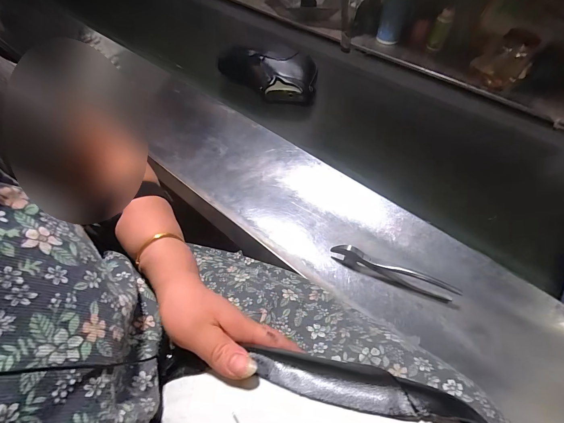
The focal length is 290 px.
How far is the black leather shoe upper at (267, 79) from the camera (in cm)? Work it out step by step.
Edges: (217, 66), (317, 75)
Actual size ~ 27.5 cm
Size in the image = sqrt((317 - 217)**2 + (75 - 66)**2) = 100 px
Depth = focal length * actual size / size in the image = 290 * 27.5 / 100 = 79.8 cm
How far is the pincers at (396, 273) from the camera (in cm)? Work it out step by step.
Edges: (332, 246), (459, 294)
Actual size ~ 21.7 cm
Size in the image = sqrt((459 - 332)**2 + (294 - 246)**2) = 136 px
Depth = focal length * actual size / size in the image = 290 * 21.7 / 136 = 46.3 cm
